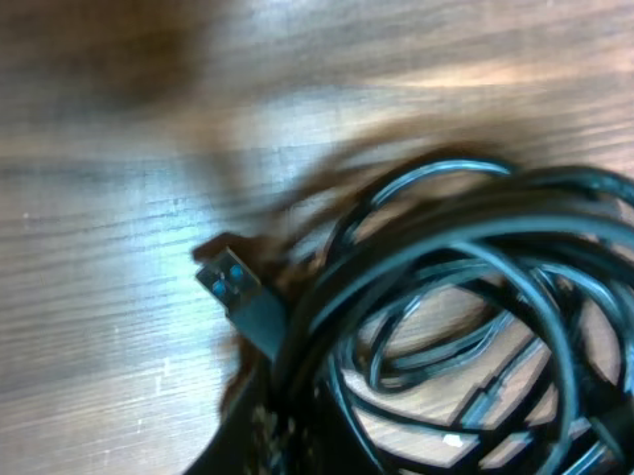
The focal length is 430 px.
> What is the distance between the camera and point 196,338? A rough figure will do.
about 13 cm
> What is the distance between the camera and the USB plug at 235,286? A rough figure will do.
about 11 cm
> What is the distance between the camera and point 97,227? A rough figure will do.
about 10 cm
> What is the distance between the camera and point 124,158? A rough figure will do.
about 9 cm
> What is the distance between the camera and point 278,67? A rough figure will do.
about 8 cm
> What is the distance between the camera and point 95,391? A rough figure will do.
about 14 cm
